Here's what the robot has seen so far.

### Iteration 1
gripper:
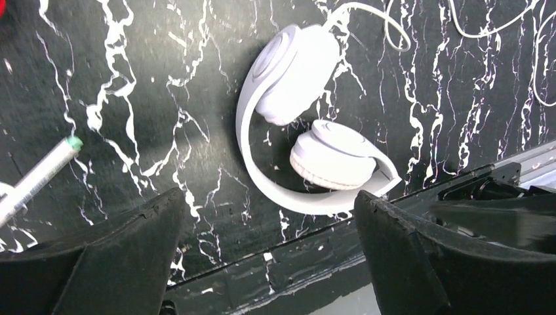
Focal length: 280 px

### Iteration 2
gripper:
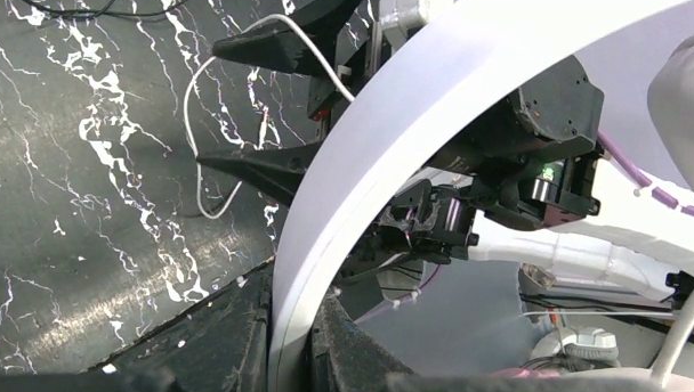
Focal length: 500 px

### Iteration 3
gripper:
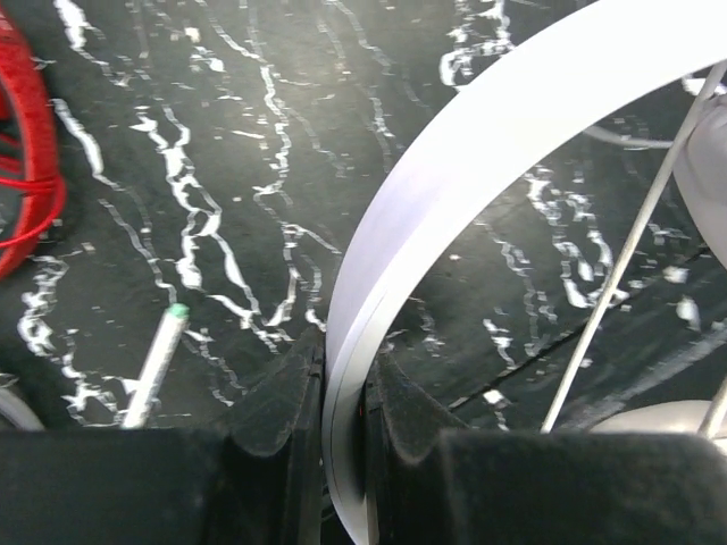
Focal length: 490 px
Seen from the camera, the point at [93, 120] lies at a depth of 11.5 inches.
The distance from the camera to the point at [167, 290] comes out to 12.5 inches.
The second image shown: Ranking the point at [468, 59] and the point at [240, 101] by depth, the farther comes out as the point at [240, 101].
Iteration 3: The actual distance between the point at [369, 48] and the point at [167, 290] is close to 8.0 inches.
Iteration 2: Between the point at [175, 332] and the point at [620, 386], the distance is 20.4 inches.
